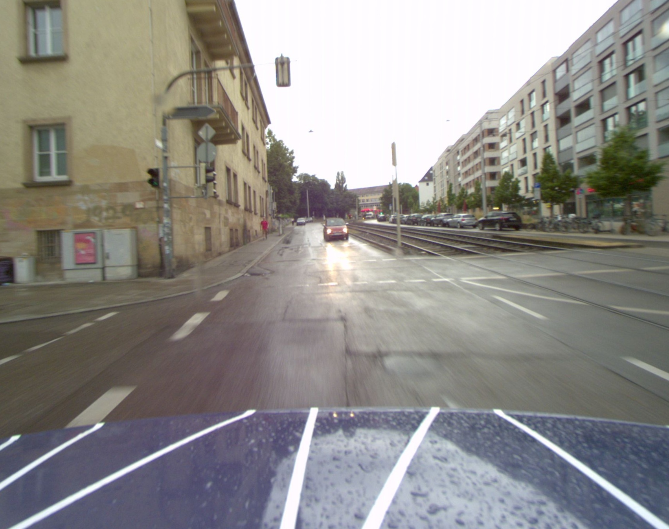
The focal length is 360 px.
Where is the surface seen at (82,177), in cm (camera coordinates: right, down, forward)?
(-744, -256, 989)

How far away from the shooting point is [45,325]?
19.6ft

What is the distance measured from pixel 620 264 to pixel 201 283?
12.7 m

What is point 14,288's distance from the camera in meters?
9.95

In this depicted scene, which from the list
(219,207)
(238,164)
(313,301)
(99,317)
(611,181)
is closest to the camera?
(99,317)

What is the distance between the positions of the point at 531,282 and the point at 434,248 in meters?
10.0

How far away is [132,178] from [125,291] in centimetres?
343

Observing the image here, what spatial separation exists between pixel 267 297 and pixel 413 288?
3697mm

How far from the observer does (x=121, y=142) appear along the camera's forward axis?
976cm

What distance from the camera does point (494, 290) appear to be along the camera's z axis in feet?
29.1

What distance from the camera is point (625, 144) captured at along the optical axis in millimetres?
22190

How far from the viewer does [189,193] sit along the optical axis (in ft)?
37.8

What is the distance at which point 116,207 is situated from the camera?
9.96 m

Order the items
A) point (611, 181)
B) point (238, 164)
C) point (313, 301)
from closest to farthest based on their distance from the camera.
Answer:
point (313, 301)
point (238, 164)
point (611, 181)

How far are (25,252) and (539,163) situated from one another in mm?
56577

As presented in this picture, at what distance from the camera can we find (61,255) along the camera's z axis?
968 centimetres

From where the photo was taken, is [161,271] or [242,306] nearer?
[242,306]

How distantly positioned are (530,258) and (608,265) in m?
3.67

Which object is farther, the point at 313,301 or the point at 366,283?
the point at 366,283

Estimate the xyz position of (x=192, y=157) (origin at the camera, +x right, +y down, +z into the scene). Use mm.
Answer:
(-4998, -3747, 11929)

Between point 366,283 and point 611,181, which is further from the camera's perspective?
point 611,181

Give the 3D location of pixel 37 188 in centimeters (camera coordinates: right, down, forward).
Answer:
(-875, -223, 982)

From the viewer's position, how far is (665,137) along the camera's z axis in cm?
2883
